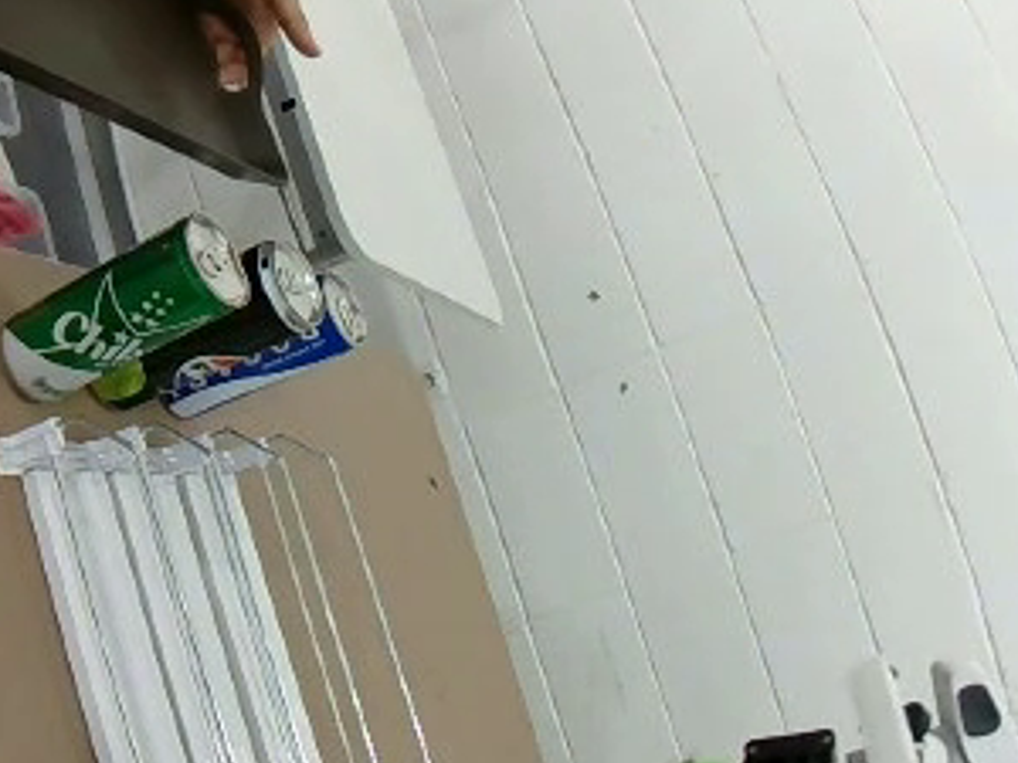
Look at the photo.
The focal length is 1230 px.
Question: I'd like to know the width of the can near (178, 279).
Answer: About 49 millimetres

Question: What depth does the camera see the rack near (208, 561) at?
Answer: About 732 millimetres

